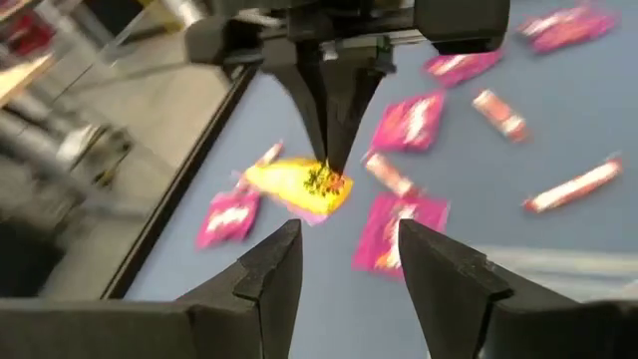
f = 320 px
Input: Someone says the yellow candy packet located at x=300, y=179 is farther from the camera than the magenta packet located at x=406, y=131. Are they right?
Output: No
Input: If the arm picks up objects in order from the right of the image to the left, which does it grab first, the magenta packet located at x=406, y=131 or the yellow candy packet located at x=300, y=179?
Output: The magenta packet
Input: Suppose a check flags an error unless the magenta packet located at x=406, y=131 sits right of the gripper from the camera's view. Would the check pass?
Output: Yes
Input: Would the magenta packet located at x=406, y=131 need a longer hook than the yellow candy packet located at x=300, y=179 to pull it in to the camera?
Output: Yes
